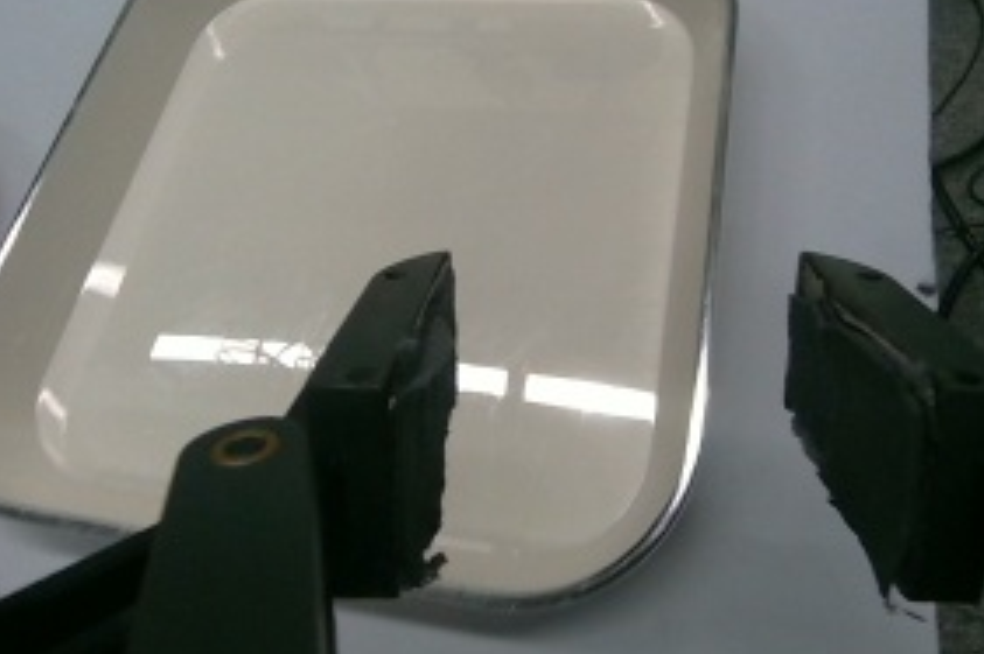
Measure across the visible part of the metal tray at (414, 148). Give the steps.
Physical size ≈ 15.0 cm
Edges: (14, 225), (709, 273)
Apparent size = sqrt((709 - 14)^2 + (273 - 225)^2) = 697 px
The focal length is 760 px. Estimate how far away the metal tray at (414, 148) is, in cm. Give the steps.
Depth = focal length * physical size / apparent size = 760 * 15.0 / 697 = 16.4 cm
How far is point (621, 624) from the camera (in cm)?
13.3
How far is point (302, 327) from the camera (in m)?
0.165
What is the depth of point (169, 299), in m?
0.172
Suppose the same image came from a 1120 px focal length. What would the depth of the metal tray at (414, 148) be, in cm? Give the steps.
Depth = focal length * physical size / apparent size = 1120 * 15.0 / 697 = 24.1 cm
